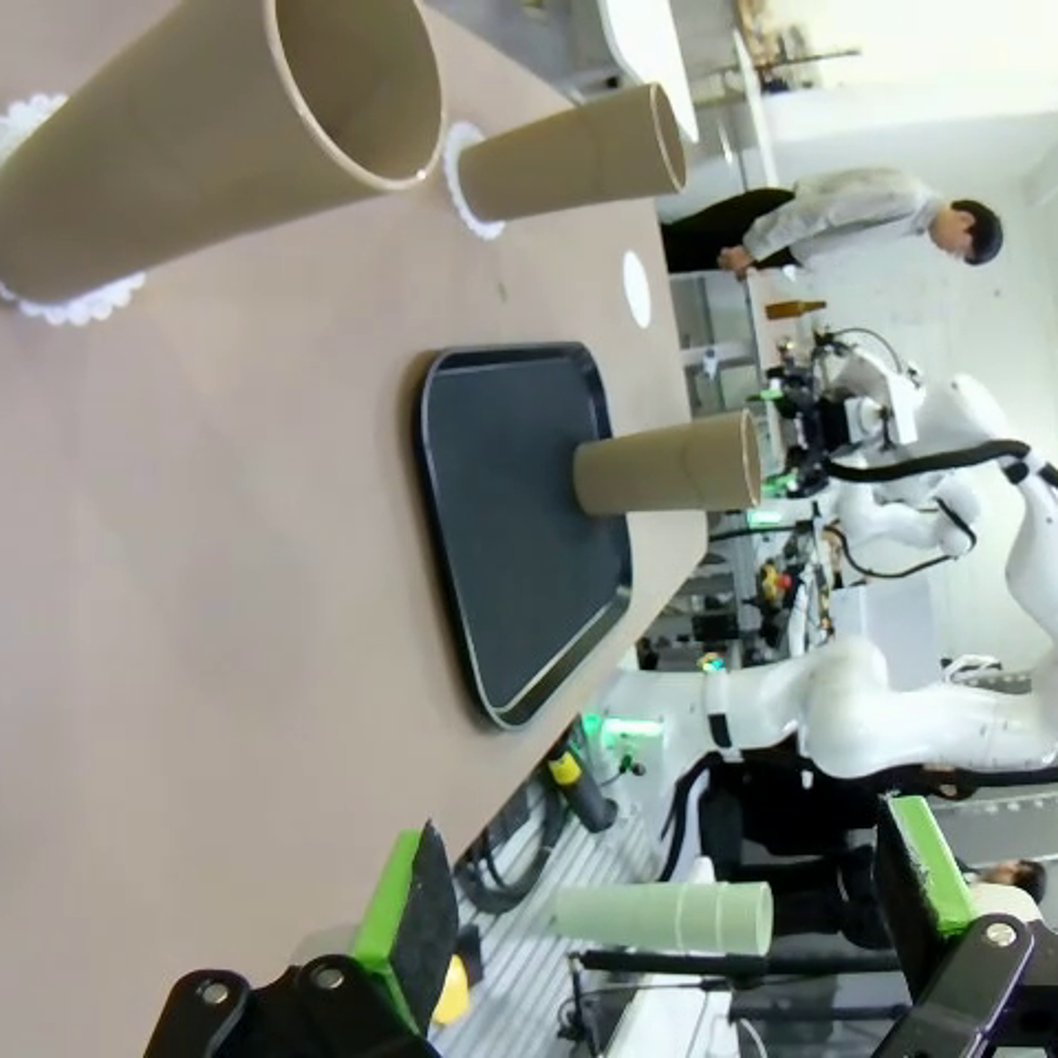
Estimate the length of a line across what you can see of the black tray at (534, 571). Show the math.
Actual size ≈ 26.0 cm
Edge pixels: (497, 347), (555, 686)
Size in the image = √((555 - 497)² + (686 - 347)²) = 344 px
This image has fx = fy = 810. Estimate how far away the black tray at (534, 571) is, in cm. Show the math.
Distance = focal length · actual size / size in the image = 810 · 26.0 / 344 = 61.2 cm
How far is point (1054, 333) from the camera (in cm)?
443.9
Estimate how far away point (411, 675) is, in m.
0.454
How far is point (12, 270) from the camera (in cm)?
21.2
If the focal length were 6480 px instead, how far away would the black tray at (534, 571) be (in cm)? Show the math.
Distance = focal length · actual size / size in the image = 6480 · 26.0 / 344 = 489.8 cm
